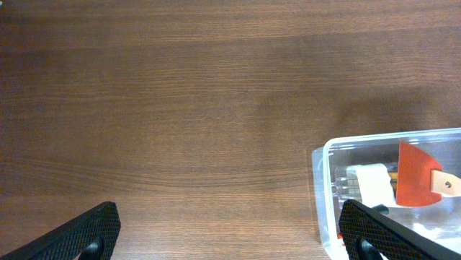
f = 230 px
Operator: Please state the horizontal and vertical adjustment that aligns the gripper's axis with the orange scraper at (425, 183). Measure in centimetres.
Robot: The gripper should go 29.6 centimetres to the right and 15.6 centimetres down.
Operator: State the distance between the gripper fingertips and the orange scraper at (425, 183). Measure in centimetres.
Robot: That's about 39.6 centimetres.
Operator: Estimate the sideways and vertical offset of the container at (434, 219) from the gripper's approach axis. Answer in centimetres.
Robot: The sideways and vertical offset from the gripper's axis to the container at (434, 219) is 32.9 centimetres to the right and 22.2 centimetres down.
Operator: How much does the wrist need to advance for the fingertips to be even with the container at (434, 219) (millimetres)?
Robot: Around 203 millimetres forward.
